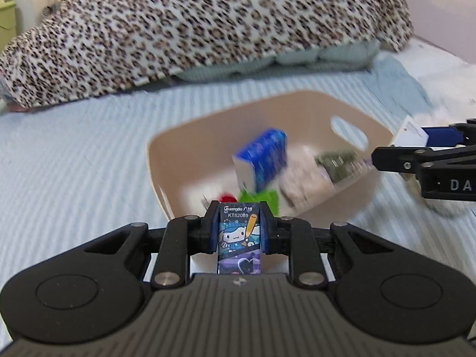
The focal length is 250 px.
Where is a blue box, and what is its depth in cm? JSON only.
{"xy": [258, 162], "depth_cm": 34.1}
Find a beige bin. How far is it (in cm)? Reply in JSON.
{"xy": [189, 158], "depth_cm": 35.8}
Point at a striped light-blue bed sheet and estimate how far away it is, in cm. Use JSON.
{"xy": [62, 176], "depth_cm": 38.8}
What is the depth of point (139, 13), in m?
0.537
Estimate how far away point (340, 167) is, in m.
0.317
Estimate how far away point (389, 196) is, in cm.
33.6
